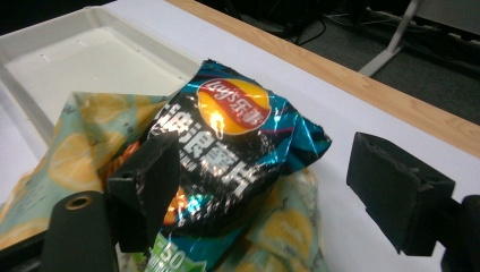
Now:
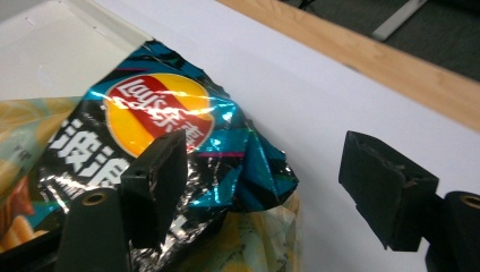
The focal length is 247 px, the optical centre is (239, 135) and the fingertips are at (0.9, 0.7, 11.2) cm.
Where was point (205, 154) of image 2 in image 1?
[265, 131]
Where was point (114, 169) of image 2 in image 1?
[202, 138]
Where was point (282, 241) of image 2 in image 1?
[311, 198]
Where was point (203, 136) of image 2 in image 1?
[263, 119]
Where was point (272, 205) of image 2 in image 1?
[311, 162]
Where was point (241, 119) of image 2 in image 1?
[290, 108]
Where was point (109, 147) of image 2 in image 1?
[199, 123]
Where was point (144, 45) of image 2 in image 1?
[205, 63]
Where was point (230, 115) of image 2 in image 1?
[281, 105]
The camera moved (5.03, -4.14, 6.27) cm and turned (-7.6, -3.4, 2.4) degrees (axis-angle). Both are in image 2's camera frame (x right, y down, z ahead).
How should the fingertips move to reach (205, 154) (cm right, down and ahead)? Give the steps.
Match in image 1: (265, 131)
Lens distortion: small
With the camera's turn undone = (265, 131) rotated by (7.6, 3.4, -2.4) degrees = (279, 96)
Shift in x = 279 - 205 = 74 px
Pixels from centre = 279 - 239 = 40 px
Depth = (focal length * move right - pixels from centre * move ahead) / shift = (247 * 5.03 - 40 * 6.27) / 74 = (1242.41 - 250.8) / 74 = 991.61 / 74 = 13.4 cm
Right of the camera = (x - centre x) * depth / focal length = (205 - 239) * 13.4 / 247 = -1.8 cm
Down from the camera = (y - centre y) * depth / focal length = (154 - 135) * 13.4 / 247 = 1.0 cm
Offset = (right, down, depth) - fingertips = (-1.8, 1.0, 13.4) - (0.9, 0.7, 11.2) = (-2.7, 0.3, 2.2) cm
Between the fingers? no
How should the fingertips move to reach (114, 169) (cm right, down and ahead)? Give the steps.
Match in image 1: (202, 138)
Lens distortion: small
With the camera's turn undone = (202, 138) rotated by (7.6, 3.4, -2.4) degrees = (216, 106)
Shift in x = 216 - 114 = 102 px
Pixels from centre = 216 - 239 = -23 px
Depth = (focal length * move right - pixels from centre * move ahead) / shift = (247 * 5.03 - (-23) * 6.27) / 102 = (1242.41 - (-144.21)) / 102 = 1386.62 / 102 = 13.6 cm
Right of the camera = (x - centre x) * depth / focal length = (114 - 239) * 13.6 / 247 = -6.9 cm
Down from the camera = (y - centre y) * depth / focal length = (169 - 135) * 13.6 / 247 = 1.9 cm
Offset = (right, down, depth) - fingertips = (-6.9, 1.9, 13.6) - (0.9, 0.7, 11.2) = (-7.8, 1.2, 2.4) cm
Between the fingers? no
